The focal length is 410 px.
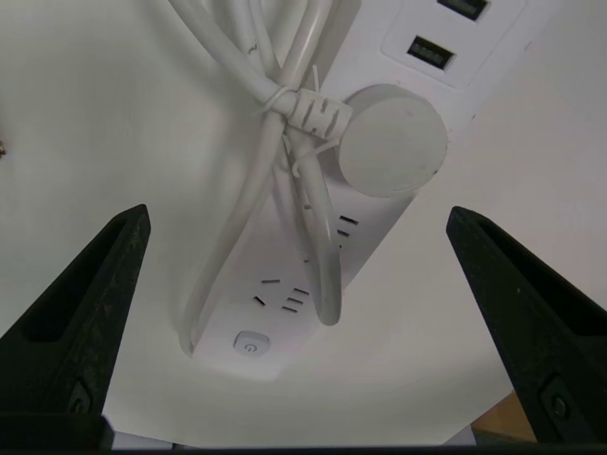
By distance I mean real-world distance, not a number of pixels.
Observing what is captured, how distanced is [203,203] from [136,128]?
4.3cm

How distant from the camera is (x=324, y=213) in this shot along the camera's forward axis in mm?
131

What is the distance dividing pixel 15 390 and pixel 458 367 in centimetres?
25.3

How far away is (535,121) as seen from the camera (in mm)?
162

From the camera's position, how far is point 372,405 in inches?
11.44

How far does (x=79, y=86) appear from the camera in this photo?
0.150 meters

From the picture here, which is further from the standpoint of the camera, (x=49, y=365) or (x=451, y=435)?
(x=451, y=435)

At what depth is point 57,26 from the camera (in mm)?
138

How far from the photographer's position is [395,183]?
0.408 feet

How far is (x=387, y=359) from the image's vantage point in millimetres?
257

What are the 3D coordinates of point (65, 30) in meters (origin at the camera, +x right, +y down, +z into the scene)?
(-0.085, -0.071, 0.138)

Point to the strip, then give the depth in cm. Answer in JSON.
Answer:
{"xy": [269, 316], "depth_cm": 18.5}

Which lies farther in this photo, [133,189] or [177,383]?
[177,383]

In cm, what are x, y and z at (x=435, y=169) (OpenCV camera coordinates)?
(3.8, -1.7, 12.2)

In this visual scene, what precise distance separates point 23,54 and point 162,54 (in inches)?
2.08

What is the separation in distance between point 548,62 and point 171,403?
0.300 meters

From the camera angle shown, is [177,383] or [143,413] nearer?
[177,383]

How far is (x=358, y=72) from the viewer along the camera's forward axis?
120mm
